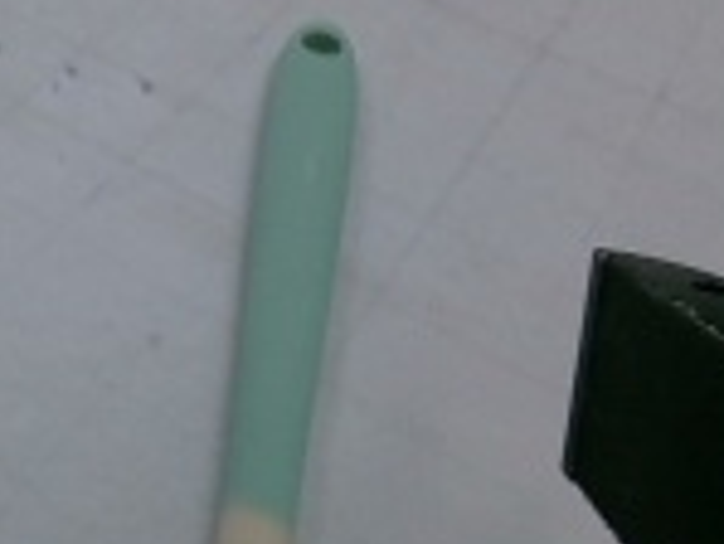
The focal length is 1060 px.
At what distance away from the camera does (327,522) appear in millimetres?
143

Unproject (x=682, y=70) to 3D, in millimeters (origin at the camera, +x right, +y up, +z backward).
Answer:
(62, 41, -231)

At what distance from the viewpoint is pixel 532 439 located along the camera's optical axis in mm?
161

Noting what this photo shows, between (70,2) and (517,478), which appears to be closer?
(517,478)

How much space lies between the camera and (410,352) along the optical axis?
0.542 ft

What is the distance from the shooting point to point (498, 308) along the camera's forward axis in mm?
175

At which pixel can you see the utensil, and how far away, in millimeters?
(289, 410), 147 millimeters

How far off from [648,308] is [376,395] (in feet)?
0.217

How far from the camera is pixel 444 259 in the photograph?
17.9 centimetres

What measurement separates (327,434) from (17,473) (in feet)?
0.144

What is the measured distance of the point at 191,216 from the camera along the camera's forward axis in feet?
0.564

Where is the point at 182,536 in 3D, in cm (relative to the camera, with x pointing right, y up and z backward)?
(-2.3, -3.4, -13.5)

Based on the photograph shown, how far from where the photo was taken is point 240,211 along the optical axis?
0.575 feet

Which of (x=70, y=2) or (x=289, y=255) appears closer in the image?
(x=289, y=255)

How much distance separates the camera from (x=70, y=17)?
0.649 ft

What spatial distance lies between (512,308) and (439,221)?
0.020 metres
